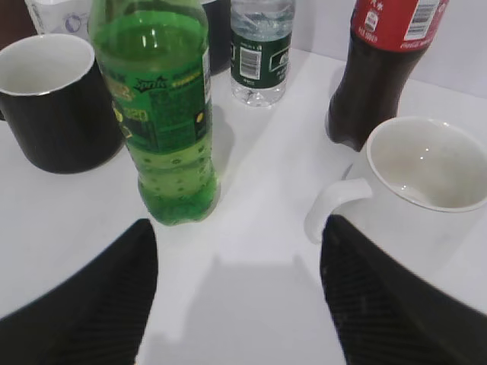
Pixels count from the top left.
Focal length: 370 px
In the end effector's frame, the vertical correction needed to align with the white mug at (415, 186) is 5 centimeters down.
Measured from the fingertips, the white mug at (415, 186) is 20 centimeters away.
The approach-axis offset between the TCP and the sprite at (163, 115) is 9 centimeters.
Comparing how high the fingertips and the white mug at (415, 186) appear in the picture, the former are lower.
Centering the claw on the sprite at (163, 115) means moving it 4 centimeters left and 2 centimeters up.
